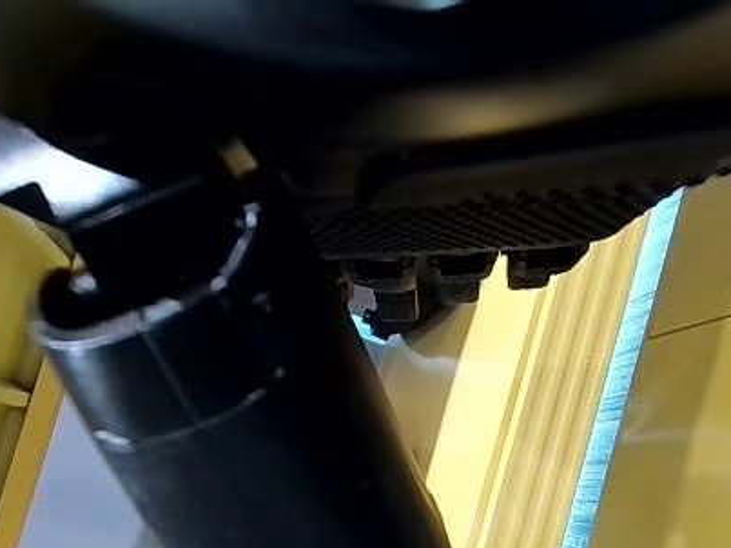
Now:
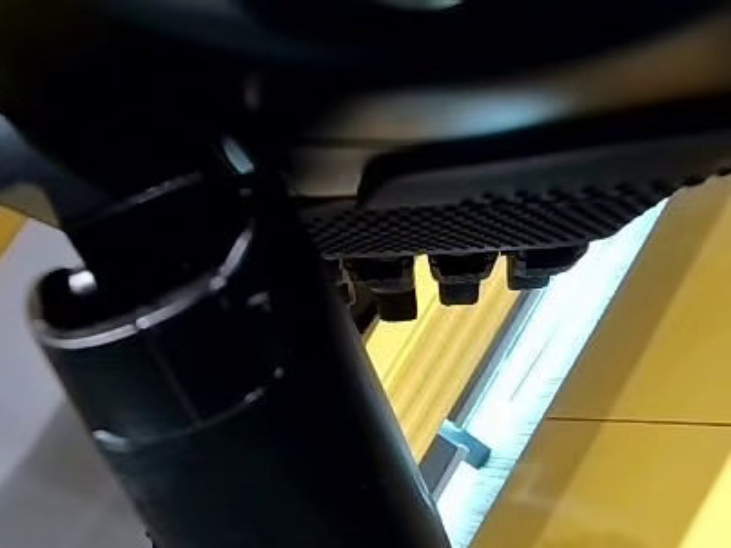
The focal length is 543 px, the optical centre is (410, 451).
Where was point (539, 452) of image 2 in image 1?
[650, 378]
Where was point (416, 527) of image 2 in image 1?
on the gripper
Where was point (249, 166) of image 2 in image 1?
on the gripper
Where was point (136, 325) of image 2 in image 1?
on the gripper
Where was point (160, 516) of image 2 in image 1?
on the gripper
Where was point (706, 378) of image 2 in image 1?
out of view
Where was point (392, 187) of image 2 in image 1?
on the gripper
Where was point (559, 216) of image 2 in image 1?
on the gripper
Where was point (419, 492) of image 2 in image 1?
on the gripper
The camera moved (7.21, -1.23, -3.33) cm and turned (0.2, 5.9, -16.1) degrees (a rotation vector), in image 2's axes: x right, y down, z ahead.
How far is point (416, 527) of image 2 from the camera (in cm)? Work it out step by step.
Same point in image 1: it moves with the camera, so can't triangulate
Depth by eye ≈ 6.9 cm
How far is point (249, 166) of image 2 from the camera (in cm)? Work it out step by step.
Same point in image 1: it moves with the camera, so can't triangulate
Depth by eye ≈ 4.9 cm
